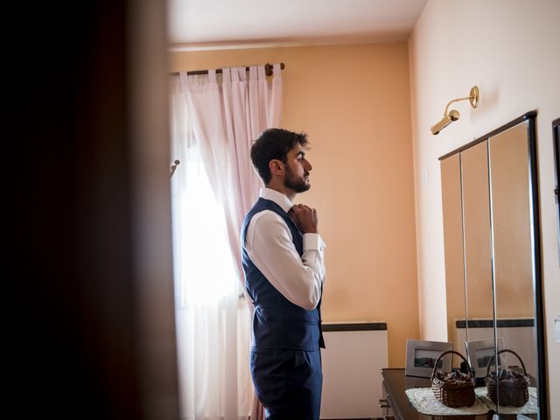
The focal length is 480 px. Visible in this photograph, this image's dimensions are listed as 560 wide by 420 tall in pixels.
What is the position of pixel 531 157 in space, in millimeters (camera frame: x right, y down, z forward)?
(771, -162, 1464)

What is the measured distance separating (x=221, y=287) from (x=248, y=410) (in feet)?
2.83

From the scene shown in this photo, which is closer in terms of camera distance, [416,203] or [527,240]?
[527,240]

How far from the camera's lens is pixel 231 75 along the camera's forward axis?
3.36 meters

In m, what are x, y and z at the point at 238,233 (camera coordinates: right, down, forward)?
(-0.28, 0.16, 3.25)

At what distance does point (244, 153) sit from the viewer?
130 inches

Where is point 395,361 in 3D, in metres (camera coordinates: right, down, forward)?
(0.80, 1.05, 3.31)

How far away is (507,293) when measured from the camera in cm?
168

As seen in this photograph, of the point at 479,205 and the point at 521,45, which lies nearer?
the point at 521,45

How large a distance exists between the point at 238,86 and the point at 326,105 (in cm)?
64

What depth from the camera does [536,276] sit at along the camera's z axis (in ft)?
4.71

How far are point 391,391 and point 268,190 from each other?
1.07m

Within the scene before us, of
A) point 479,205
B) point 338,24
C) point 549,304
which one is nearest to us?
point 549,304

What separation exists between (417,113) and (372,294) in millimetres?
1277

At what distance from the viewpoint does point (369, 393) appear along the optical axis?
10.4 ft

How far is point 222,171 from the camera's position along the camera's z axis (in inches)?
131

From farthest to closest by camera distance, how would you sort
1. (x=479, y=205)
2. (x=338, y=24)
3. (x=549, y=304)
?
1. (x=338, y=24)
2. (x=479, y=205)
3. (x=549, y=304)

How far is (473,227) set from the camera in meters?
2.05

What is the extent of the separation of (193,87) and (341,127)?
108 cm

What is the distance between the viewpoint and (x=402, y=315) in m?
3.33

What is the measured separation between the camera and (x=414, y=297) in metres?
3.33

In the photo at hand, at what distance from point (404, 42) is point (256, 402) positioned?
2.68m

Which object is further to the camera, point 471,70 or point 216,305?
point 216,305
